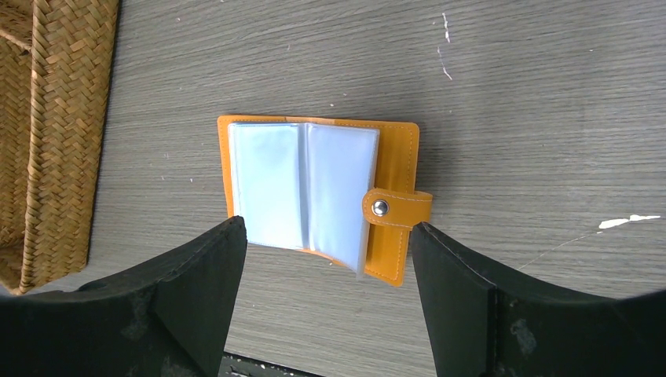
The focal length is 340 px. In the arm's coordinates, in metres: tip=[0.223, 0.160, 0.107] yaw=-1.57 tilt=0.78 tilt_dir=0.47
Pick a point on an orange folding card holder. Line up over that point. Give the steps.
Orange folding card holder: at (410, 203)
Spot straight below the gripper: (365, 203)
Error right in the image ≈ 0.024 m
Error up in the image ≈ 0.001 m
Image right, in the arm's axes = (cos(yaw), sin(yaw)) = (cos(-1.57), sin(-1.57)) = (0.001, -1.000)
Image up, in the arm's axes = (-sin(yaw), cos(yaw)) = (1.000, 0.001)
Move = error right × image right + error up × image up = 0.024 × (0.001, -1.000) + 0.001 × (1.000, 0.001) = (0.001, -0.024) m
New position = tip + move = (0.223, 0.160) + (0.001, -0.024) = (0.224, 0.136) m
Length of the move = √(0.001² + (-0.024)²) = 0.024 m
Already lined up (within 0.02 m)? 0.024 ≥ 0.02, so no
